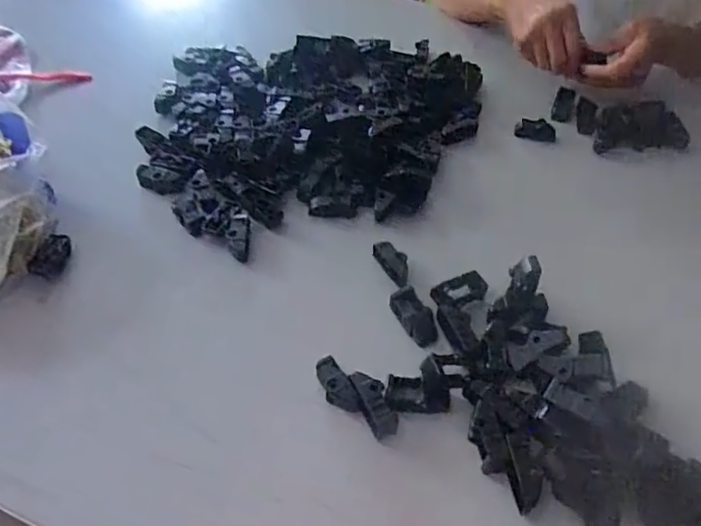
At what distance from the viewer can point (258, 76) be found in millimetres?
682

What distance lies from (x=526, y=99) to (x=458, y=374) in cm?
39.1

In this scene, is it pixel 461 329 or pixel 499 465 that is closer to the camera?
pixel 499 465

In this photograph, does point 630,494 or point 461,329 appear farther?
point 461,329

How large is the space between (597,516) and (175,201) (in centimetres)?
43.2

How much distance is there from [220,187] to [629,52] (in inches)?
18.41

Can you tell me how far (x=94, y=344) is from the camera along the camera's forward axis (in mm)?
521

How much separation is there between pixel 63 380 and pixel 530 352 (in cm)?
37.9

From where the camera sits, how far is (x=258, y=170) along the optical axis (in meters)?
0.577

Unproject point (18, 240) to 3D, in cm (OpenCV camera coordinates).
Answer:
(-26.1, -1.8, 48.7)

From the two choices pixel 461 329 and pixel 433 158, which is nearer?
pixel 461 329

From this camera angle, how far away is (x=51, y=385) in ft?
1.645

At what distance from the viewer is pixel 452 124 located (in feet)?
2.092

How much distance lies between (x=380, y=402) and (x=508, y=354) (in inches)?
4.12

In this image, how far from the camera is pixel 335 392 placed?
43.1 cm

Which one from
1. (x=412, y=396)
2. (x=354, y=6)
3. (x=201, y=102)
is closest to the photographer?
(x=412, y=396)

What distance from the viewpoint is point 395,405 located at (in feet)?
1.400

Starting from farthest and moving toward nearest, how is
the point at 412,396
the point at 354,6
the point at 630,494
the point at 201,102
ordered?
the point at 354,6
the point at 201,102
the point at 412,396
the point at 630,494

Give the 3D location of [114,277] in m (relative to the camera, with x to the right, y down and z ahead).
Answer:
(-0.204, 0.012, 0.528)

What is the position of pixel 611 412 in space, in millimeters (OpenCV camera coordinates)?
(177, 102, 390)

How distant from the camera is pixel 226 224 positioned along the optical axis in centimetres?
53.6

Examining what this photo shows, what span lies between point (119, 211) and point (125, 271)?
0.188ft

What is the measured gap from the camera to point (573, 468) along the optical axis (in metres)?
0.384
